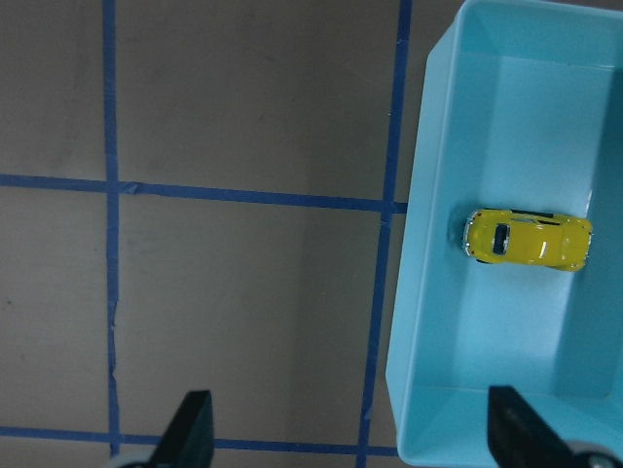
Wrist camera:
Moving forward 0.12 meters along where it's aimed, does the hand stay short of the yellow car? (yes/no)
Yes
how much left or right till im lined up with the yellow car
Right: 0.163 meters
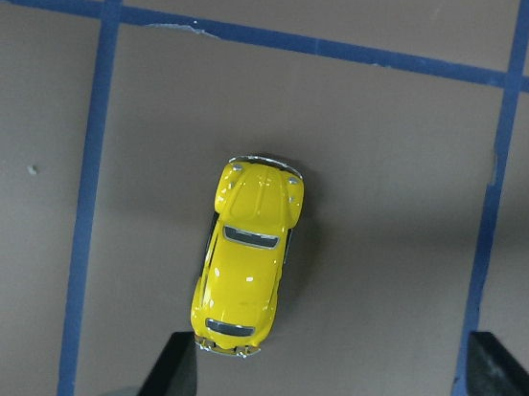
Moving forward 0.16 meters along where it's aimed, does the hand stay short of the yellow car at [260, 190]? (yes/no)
No
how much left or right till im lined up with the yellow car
Left: 0.030 meters
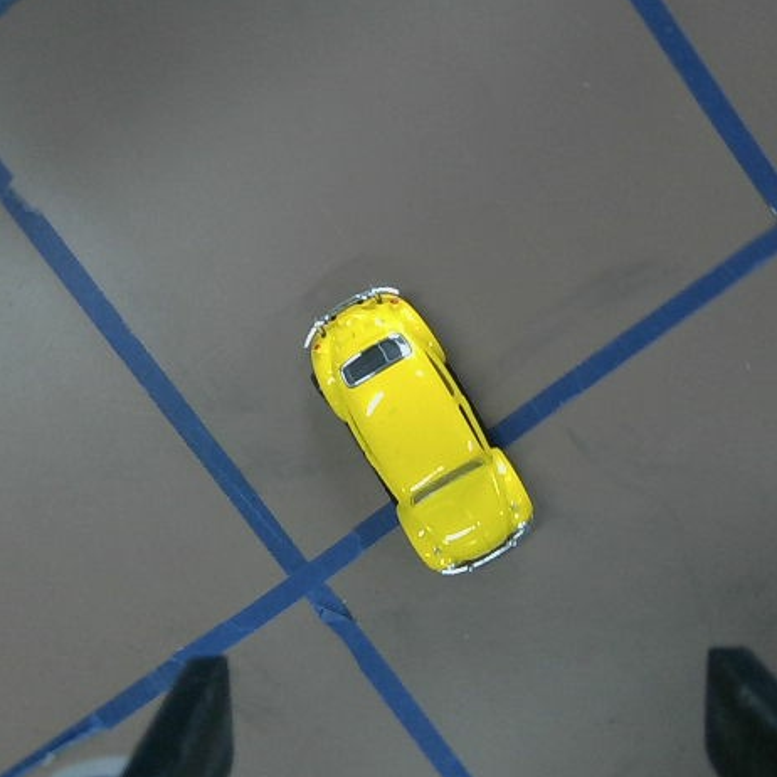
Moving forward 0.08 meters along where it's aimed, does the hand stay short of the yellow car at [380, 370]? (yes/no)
Yes
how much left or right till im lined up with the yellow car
Left: 0.021 meters
